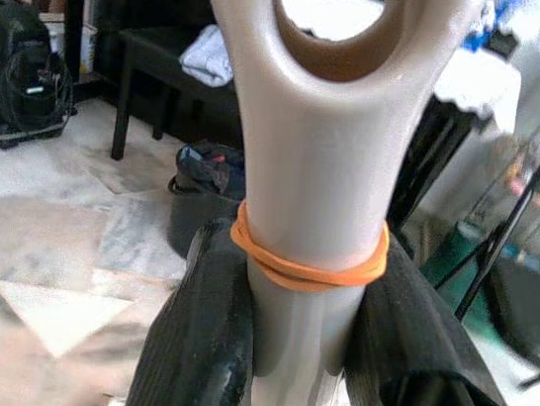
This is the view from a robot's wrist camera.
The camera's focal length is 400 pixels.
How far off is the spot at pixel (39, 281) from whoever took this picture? 90 centimeters
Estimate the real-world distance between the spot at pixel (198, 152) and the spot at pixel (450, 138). 72 centimeters
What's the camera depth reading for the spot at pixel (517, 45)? 120 centimeters
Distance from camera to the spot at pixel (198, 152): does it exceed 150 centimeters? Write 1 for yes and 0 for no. 0
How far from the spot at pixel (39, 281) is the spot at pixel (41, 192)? 32 centimeters
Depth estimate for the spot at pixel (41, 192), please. 112 centimeters
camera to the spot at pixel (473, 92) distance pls 101 centimeters
